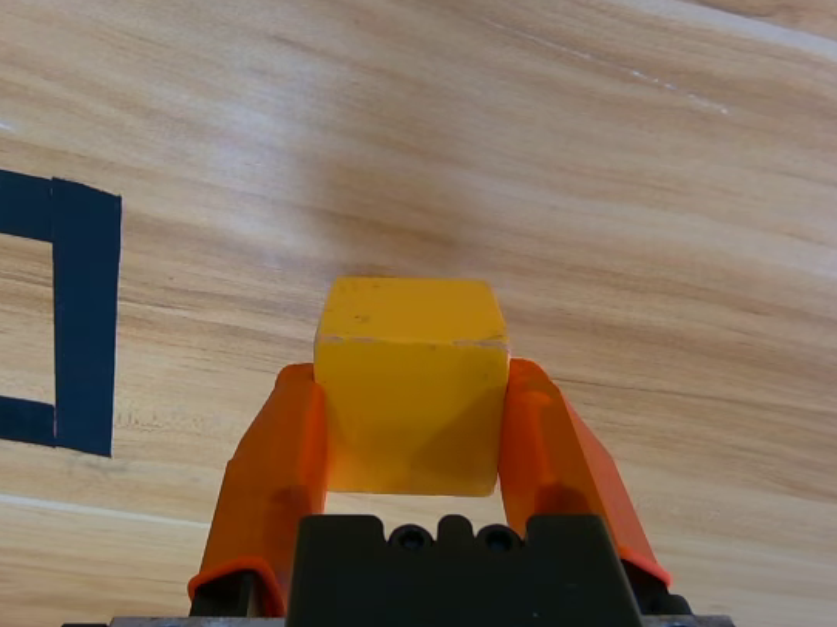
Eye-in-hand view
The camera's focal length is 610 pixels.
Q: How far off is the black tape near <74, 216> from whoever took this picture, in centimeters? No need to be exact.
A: Close to 18 centimeters.
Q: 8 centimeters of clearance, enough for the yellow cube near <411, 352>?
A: Yes.
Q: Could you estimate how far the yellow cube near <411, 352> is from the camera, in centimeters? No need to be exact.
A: 13 centimeters, roughly.
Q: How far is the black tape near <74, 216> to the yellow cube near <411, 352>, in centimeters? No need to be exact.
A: ~12 centimeters
